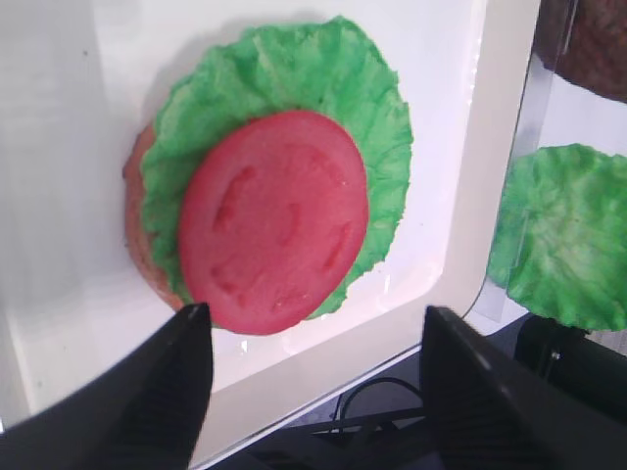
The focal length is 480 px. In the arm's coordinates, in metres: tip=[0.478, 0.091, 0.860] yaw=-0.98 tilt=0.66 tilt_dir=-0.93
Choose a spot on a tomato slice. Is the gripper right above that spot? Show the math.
Tomato slice: pixel (272, 222)
Spot straight below the gripper: (224, 259)
Gap right in the picture ~ 0.019 m
Gap up in the picture ~ 0.009 m
Picture right, in the arm's axes = (cos(yaw), sin(yaw)) = (cos(-0.98), sin(-0.98)) = (0.557, -0.830)
Picture up, in the arm's axes = (-sin(yaw), cos(yaw)) = (0.830, 0.557)
Move = gap right * picture right + gap up * picture up = 0.019 * (0.557, -0.830) + 0.009 * (0.830, 0.557) = (0.018, -0.011) m
New position = tip + move = (0.478, 0.091) + (0.018, -0.011) = (0.496, 0.080) m
Length of the move = sqrt(0.018**2 + (-0.011)**2) = 0.021 m
Lined up (within 0.02 m)? 0.021 >= 0.02, so no
